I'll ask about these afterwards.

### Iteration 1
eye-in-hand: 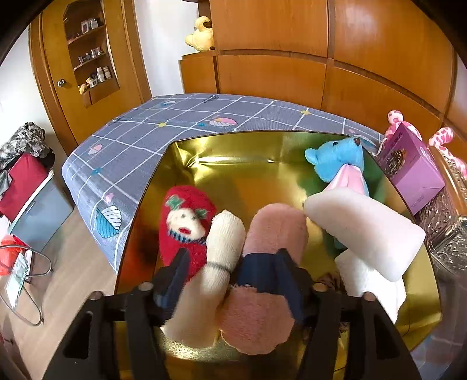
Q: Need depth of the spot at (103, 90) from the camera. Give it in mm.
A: 1436

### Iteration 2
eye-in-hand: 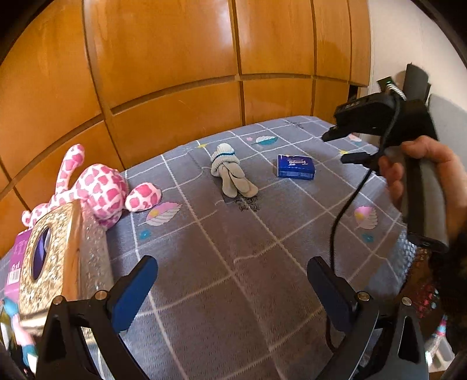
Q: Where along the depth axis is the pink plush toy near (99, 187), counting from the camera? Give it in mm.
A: 199

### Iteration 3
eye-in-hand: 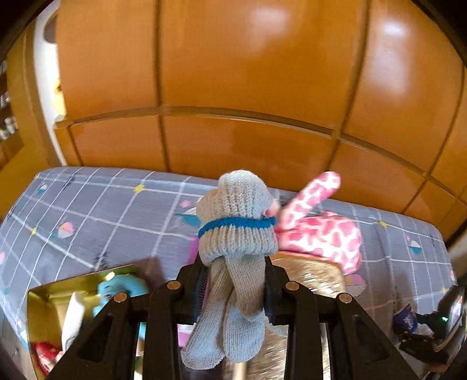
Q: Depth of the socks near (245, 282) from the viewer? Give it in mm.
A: 82

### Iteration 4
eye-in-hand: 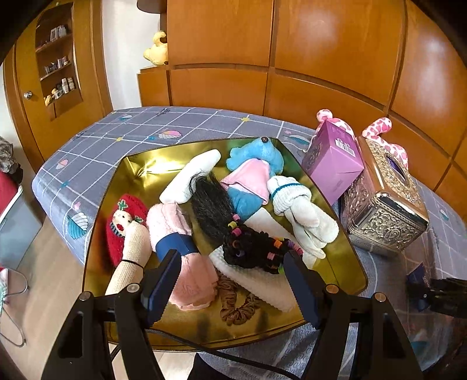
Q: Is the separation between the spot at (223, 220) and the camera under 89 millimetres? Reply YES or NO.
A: NO
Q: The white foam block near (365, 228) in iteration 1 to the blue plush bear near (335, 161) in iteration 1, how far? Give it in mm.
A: 110
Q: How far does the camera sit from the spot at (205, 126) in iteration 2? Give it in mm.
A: 477
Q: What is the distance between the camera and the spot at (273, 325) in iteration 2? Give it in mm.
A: 149
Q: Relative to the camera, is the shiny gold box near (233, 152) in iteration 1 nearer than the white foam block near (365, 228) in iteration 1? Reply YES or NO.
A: NO
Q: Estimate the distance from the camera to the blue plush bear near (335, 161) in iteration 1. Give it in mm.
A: 177
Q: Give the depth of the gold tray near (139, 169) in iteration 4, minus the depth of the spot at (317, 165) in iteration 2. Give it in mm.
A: -67
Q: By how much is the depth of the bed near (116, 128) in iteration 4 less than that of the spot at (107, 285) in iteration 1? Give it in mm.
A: 154
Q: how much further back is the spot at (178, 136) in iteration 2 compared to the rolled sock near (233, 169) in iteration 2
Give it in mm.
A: 150
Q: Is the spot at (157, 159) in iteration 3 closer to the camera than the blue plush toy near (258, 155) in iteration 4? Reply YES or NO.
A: NO
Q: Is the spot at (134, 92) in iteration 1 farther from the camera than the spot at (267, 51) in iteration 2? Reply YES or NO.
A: YES
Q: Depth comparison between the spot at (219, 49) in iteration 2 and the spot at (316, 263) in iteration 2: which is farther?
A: spot at (219, 49) in iteration 2
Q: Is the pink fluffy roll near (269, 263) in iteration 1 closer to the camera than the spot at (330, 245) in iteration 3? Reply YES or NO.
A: YES
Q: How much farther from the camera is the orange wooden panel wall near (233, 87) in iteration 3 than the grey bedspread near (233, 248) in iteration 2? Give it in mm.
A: 51
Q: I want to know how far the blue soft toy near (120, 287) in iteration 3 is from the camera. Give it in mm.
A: 172
